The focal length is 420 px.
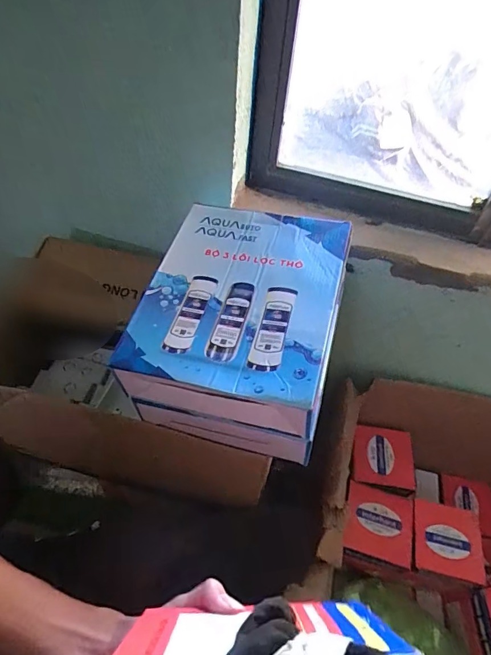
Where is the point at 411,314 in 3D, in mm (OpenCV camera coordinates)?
(265, -20, 676)

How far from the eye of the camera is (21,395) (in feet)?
1.904

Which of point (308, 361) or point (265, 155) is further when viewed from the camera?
point (265, 155)

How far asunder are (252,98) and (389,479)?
2.336 feet

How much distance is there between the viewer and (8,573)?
36.9 cm

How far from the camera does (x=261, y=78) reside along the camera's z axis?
1.903ft

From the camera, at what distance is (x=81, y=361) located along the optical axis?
781 mm

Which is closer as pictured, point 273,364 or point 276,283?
point 273,364

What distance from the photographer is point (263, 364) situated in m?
0.439

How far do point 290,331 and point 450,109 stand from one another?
2.427 m

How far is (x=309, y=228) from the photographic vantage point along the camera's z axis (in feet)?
1.815

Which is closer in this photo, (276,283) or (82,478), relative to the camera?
(276,283)

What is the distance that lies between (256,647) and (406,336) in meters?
0.600

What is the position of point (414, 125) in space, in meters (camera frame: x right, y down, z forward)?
(0.817, -0.977, 2.053)

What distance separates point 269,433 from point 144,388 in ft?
0.494

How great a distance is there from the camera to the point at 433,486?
3.342 feet

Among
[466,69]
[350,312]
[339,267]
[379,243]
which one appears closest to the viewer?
[339,267]

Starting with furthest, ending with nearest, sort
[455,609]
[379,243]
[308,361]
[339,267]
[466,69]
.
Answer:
1. [466,69]
2. [455,609]
3. [379,243]
4. [339,267]
5. [308,361]

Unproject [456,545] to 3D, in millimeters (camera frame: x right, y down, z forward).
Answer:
(375, 387, 753)

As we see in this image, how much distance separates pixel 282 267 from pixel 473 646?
27.92 inches

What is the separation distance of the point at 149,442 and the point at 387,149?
212.6 cm

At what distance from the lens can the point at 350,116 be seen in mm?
2038

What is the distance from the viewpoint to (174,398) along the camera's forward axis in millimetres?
485
